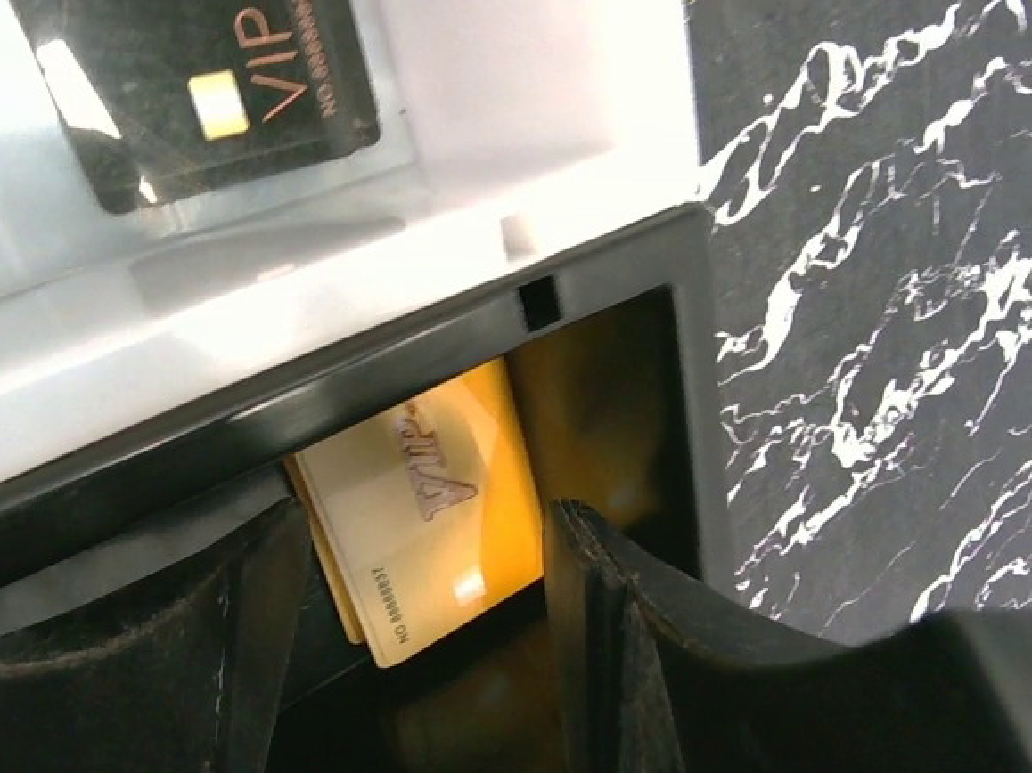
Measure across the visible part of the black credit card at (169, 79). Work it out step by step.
Physical size ≈ 5.9 cm
Edge pixels: (58, 107), (355, 33)
Size in the image = sqrt((355 - 58)^2 + (107 - 33)^2) = 306 px
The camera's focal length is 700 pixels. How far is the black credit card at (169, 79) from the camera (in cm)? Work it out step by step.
Distance = focal length * physical size / size in the image = 700 * 5.9 / 306 = 13.5 cm
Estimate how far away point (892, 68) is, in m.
0.241
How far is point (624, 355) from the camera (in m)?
0.130
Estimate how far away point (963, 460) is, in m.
0.344
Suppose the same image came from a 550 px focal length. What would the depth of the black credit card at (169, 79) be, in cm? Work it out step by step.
Distance = focal length * physical size / size in the image = 550 * 5.9 / 306 = 10.6 cm
